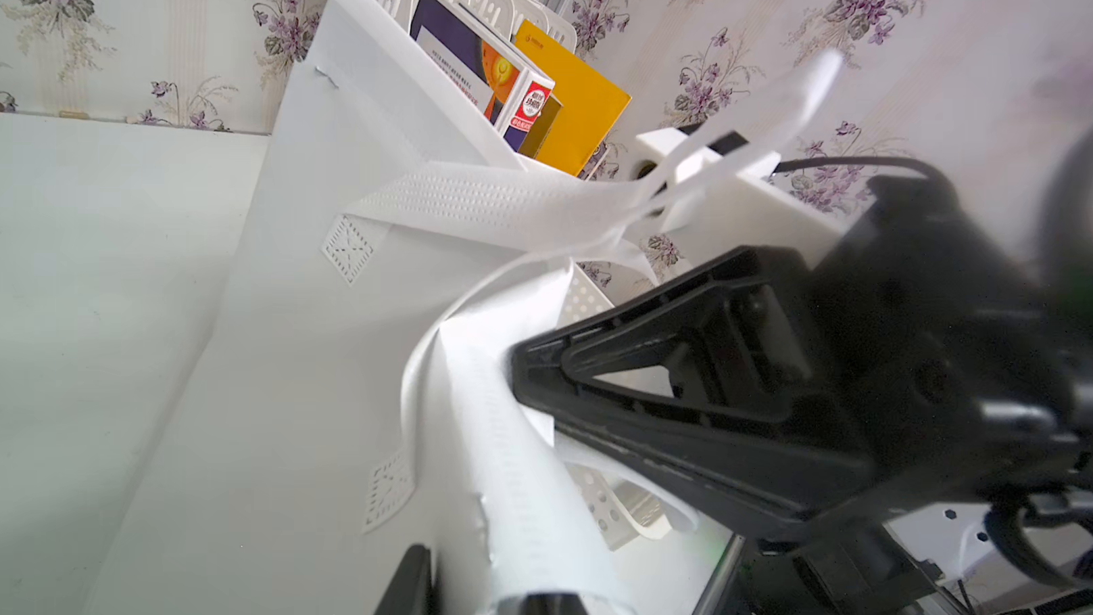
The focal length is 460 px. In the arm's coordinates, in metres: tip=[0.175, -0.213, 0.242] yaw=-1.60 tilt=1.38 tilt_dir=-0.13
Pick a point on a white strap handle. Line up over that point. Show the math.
White strap handle: at (506, 466)
Spot straight below the gripper: (481, 561)
Offset right in the image ≈ -0.005 m, ignoring height (the point only appears right of the landing spot because of the viewpoint)
Offset up in the image ≈ 0.008 m
Image right, in the arm's axes = (cos(yaw), sin(yaw)) = (cos(-1.60), sin(-1.60)) = (-0.029, -1.000)
Image up, in the arm's axes = (-sin(yaw), cos(yaw)) = (1.000, -0.029)
Move = offset right · image right + offset up · image up = -0.005 · (-0.029, -1.000) + 0.008 · (1.000, -0.029) = (0.008, 0.005) m
Target = tip + move = (0.175, -0.213) + (0.008, 0.005) = (0.183, -0.208) m
Length of the move = √(0.008² + 0.005²) = 0.009 m
Lined up before the move (within 0.02 m)? 0.009 < 0.02, so yes
